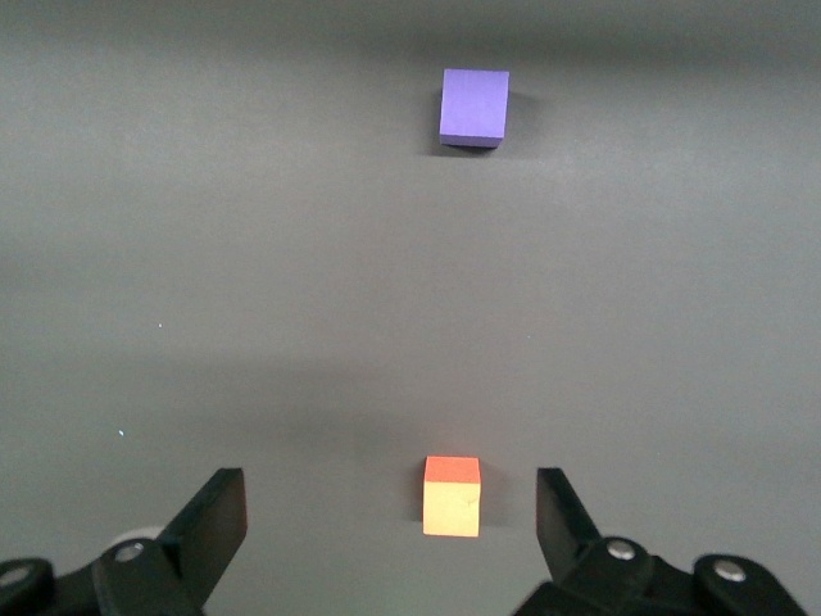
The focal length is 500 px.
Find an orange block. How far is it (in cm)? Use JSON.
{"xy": [452, 478], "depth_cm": 54.3}
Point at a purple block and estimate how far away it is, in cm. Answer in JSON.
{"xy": [475, 95], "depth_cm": 46.2}
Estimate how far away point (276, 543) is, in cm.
62.2
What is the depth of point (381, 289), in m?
0.559
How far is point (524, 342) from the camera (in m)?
0.558
